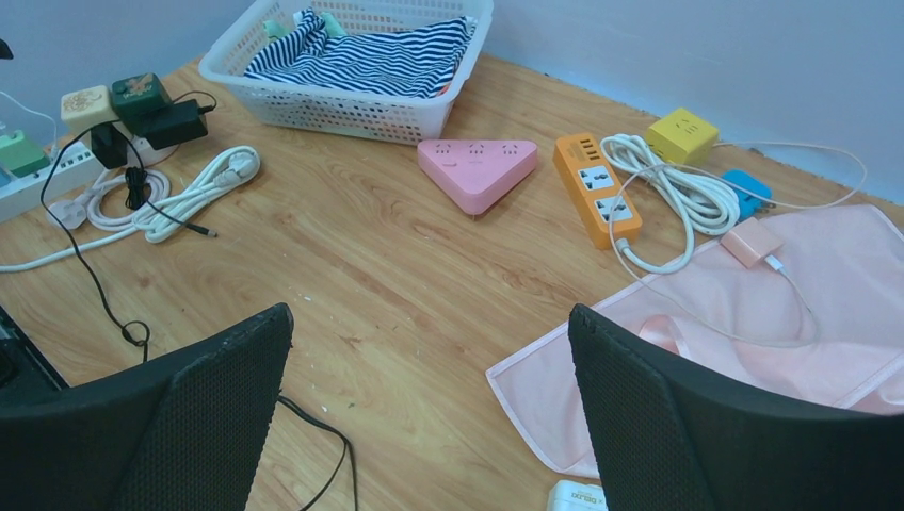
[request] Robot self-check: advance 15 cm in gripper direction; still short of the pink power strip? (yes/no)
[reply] yes
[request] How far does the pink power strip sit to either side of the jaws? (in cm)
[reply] right 3.8
